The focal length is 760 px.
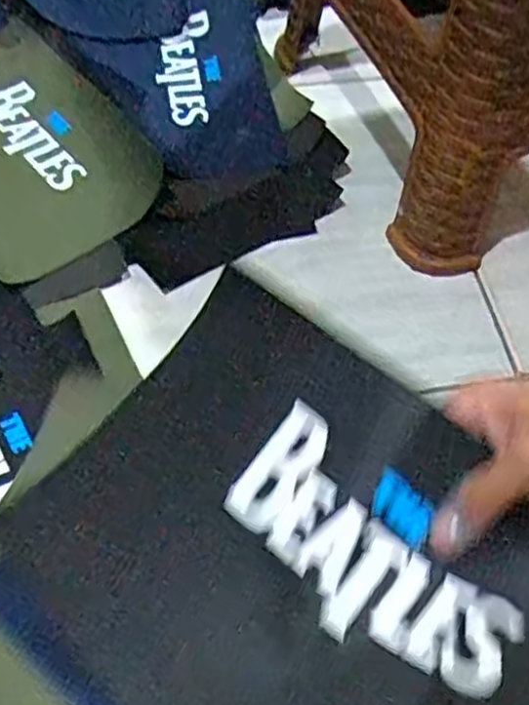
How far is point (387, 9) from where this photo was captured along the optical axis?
0.645 m

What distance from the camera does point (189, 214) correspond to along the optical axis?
28.89 inches

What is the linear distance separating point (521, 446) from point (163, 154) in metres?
0.549

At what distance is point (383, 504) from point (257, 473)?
6.5 cm

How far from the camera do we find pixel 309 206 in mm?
726

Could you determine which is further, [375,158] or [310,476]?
[375,158]

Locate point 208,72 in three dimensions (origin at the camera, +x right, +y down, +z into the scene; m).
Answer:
(-0.059, -0.304, 0.848)

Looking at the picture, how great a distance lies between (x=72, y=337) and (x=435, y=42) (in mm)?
371

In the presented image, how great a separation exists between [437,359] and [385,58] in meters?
0.261

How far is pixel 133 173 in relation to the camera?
2.483ft

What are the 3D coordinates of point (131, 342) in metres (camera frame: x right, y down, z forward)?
(-0.109, -0.007, 0.636)

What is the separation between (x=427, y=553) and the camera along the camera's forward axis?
33.9 cm

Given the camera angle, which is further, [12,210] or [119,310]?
[12,210]

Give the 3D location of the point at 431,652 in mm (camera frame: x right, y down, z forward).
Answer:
(69, 124, 304)

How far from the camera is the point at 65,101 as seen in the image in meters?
0.810

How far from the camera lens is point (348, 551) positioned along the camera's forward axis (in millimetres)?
332

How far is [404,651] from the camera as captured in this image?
31.1 cm

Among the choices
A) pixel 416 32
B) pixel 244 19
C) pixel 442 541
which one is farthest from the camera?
pixel 244 19

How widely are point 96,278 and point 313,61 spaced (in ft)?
1.301

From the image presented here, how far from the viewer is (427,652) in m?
0.304

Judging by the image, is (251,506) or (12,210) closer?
(251,506)

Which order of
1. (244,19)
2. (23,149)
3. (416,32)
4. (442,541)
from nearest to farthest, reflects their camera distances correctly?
(442,541) < (416,32) < (23,149) < (244,19)

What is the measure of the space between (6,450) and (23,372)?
7.1cm
